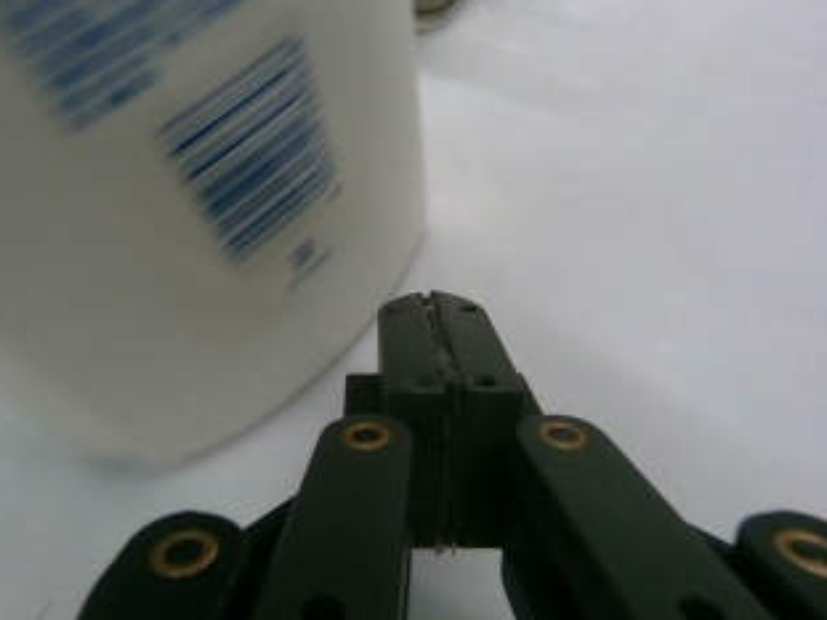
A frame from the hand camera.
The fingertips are 22mm off the work surface.
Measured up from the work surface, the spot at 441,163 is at 0mm.
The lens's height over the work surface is 124mm.
